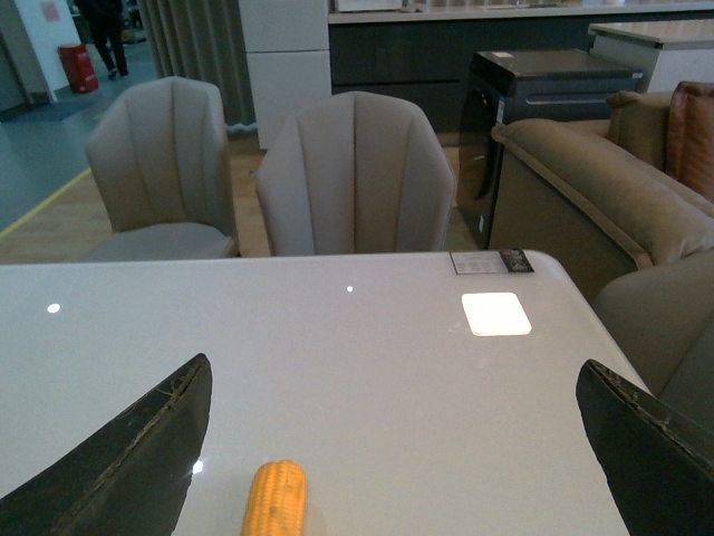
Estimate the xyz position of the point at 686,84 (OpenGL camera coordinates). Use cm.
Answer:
(98.2, 56.4, -131.3)

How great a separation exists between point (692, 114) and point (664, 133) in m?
0.099

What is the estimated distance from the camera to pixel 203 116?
1227 mm

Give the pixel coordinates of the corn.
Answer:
(276,498)

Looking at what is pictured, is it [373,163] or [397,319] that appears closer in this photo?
[397,319]

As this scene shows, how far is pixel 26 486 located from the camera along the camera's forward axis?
0.064m

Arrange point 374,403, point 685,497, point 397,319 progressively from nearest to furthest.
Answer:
point 685,497 → point 374,403 → point 397,319

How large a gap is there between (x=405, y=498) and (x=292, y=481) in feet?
0.396

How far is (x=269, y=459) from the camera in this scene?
46.5 cm

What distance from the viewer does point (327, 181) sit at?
1025 mm

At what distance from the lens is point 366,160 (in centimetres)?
102.0

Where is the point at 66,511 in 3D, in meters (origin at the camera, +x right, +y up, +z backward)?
(-0.039, -0.032, -0.059)

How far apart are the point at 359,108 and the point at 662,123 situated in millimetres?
1029

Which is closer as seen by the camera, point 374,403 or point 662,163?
point 374,403

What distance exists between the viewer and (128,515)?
0.070 meters

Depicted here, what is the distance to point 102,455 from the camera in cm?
6.9

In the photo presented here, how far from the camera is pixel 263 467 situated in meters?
0.393

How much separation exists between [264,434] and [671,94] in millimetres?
1616
